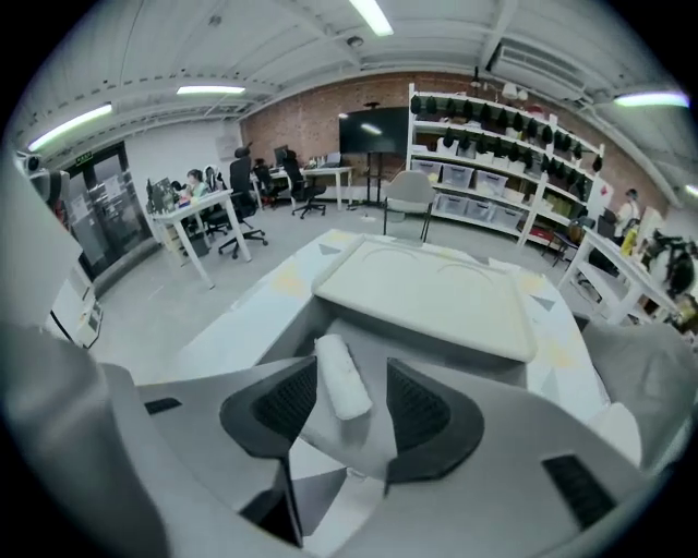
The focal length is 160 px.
Query: Please report the distance between the lens and the box at (436, 298).
Result: 0.18 meters
